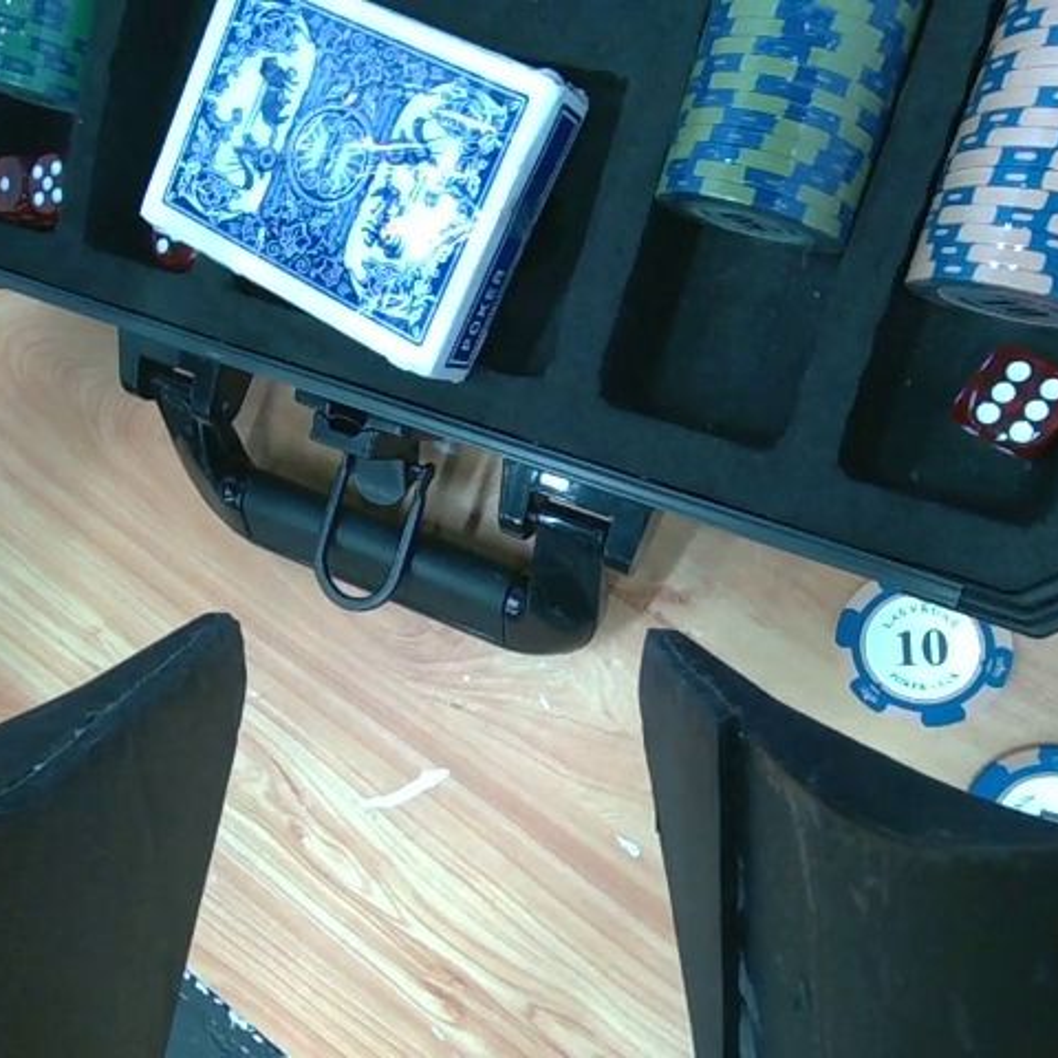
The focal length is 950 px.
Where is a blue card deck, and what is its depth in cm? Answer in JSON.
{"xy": [364, 153], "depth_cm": 20.4}
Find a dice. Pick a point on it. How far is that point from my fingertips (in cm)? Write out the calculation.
Where the fingertips would meet: pixel (437, 638), depth ≈ 14.9 cm
Dice: pixel (1019, 397), depth ≈ 18.0 cm
Forward = object depth − fingertip depth = 18.0 − 14.9 = 3.1 cm
Right of the fingertips ≈ 11.0 cm
Down from the fingertips ≈ -4.2 cm
Distance = √(forward² + right² + down²) = √(3.1² + 11.0² + (-4.2)²) = 12.2 cm
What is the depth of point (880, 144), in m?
0.179
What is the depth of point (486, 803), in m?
0.284
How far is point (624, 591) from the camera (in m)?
0.262
